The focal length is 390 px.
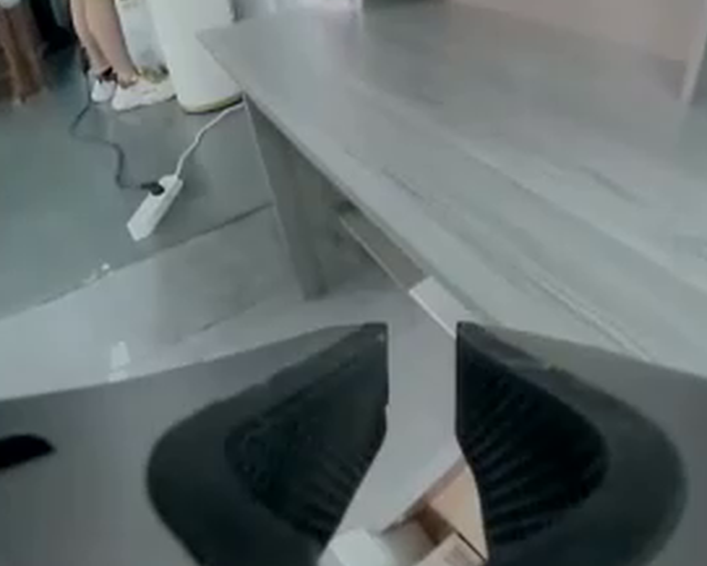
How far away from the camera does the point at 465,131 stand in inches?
11.09

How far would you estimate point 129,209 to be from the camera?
101.2cm

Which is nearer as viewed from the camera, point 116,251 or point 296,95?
point 296,95

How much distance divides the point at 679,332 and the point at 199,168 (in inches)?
46.48

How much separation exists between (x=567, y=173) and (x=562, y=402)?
0.667 feet

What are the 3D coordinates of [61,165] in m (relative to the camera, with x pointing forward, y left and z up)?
(1.249, 1.064, 0.336)

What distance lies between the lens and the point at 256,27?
1.876 ft

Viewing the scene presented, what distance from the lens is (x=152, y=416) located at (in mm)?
65

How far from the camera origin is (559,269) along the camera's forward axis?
188 mm

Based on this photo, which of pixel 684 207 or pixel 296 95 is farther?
pixel 296 95

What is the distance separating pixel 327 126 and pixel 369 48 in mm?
213

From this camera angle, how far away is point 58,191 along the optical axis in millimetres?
1132

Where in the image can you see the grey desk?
(635,181)

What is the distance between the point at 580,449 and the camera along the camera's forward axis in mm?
79

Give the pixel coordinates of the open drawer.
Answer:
(444, 512)

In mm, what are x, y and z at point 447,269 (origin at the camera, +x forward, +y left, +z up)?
(202, -48, 5)

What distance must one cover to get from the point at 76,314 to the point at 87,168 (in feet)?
1.988

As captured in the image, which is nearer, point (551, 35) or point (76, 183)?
point (551, 35)

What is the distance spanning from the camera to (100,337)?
95.6cm
